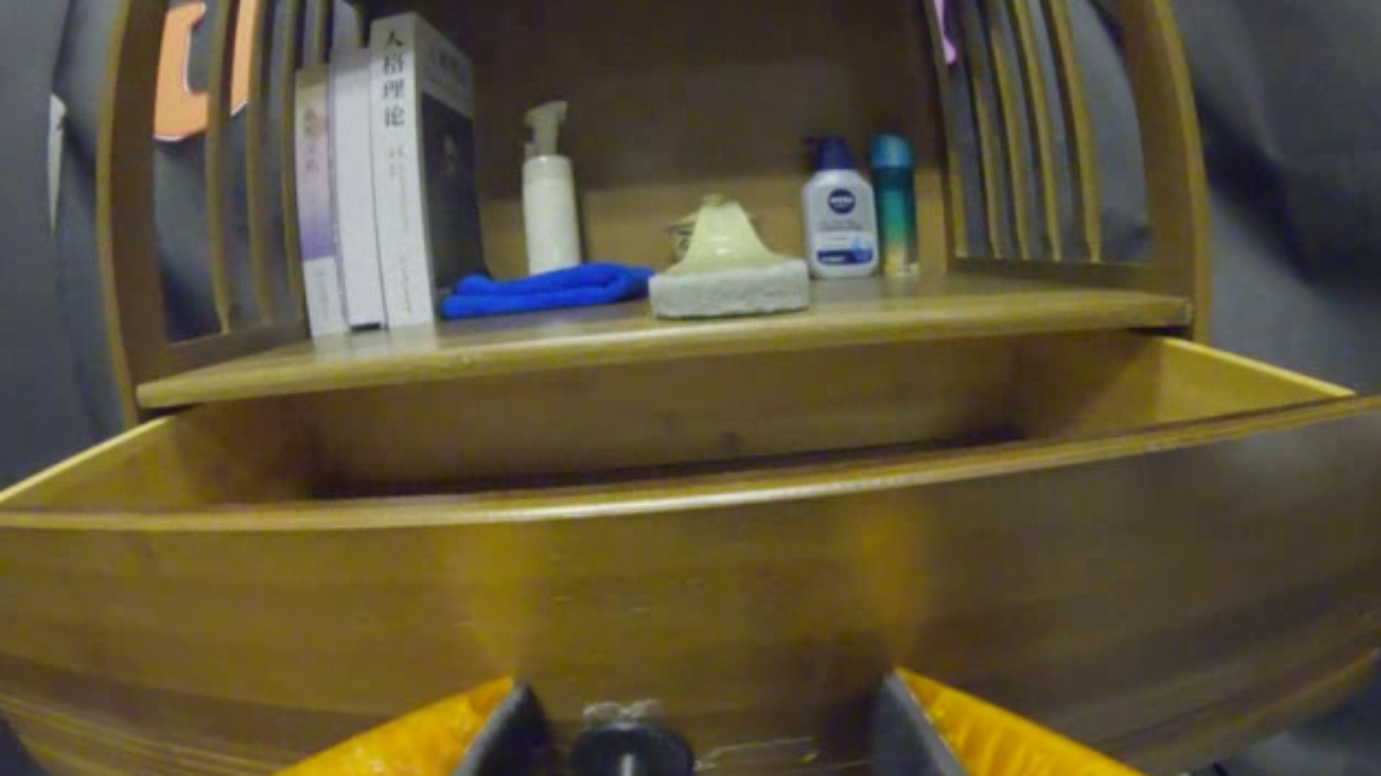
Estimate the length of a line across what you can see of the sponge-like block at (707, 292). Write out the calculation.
True span ≈ 7.0 cm
Opposite edges: (652, 299), (807, 282)
Apparent span = sqrt((807 - 652)^2 + (299 - 282)^2) = 156 px
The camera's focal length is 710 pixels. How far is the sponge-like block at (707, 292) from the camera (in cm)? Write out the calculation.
Depth = focal length * true span / apparent span = 710 * 7.0 / 156 = 31.9 cm
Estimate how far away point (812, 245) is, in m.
0.58
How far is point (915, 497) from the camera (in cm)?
13.4
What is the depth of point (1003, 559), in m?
0.14
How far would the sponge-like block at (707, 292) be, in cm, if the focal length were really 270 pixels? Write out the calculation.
Depth = focal length * true span / apparent span = 270 * 7.0 / 156 = 12.1 cm
